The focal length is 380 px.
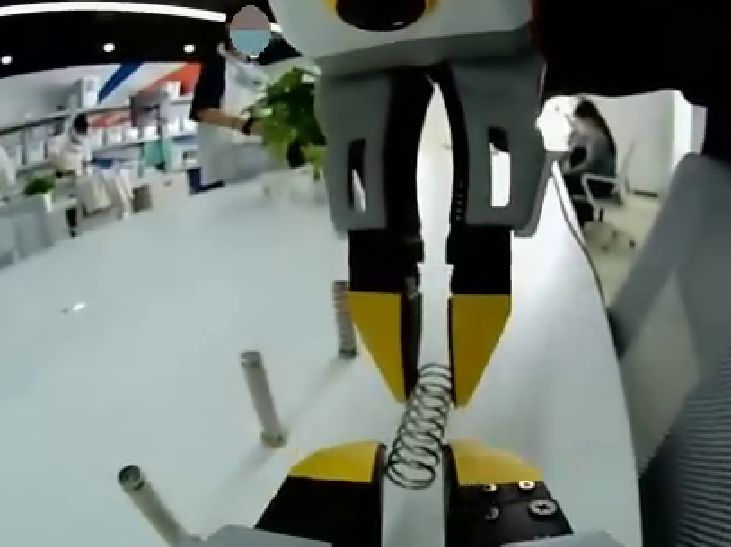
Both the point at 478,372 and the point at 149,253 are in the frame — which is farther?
the point at 149,253

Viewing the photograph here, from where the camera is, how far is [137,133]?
358.8cm

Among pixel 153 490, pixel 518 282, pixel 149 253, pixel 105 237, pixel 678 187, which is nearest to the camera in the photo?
pixel 153 490

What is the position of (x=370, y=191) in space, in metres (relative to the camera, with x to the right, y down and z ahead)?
(0.002, -0.029, 0.133)

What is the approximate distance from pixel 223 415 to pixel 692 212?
35.5cm

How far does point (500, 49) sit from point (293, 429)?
0.709 ft

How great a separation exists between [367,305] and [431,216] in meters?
0.562

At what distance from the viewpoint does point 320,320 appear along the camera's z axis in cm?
33.6

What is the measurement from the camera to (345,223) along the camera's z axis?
0.137 m

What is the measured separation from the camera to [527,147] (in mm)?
112

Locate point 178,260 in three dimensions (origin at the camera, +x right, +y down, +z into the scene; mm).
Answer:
(-296, -18, 549)

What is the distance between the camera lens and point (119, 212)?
2.413 metres

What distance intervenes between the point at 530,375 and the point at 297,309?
0.725ft

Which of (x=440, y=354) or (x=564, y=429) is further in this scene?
(x=440, y=354)

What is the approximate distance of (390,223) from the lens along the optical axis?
0.133 meters

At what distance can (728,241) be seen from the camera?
151mm

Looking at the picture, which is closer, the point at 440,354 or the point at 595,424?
the point at 595,424

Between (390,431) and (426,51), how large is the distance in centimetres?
18.9

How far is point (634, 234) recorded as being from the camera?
2.572 meters

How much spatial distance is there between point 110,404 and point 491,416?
26.9cm

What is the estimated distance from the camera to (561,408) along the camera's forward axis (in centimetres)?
19.8

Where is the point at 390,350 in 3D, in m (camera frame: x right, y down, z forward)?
(0.009, 0.028, 0.137)

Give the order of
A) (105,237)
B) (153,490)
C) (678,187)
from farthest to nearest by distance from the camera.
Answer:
1. (105,237)
2. (678,187)
3. (153,490)
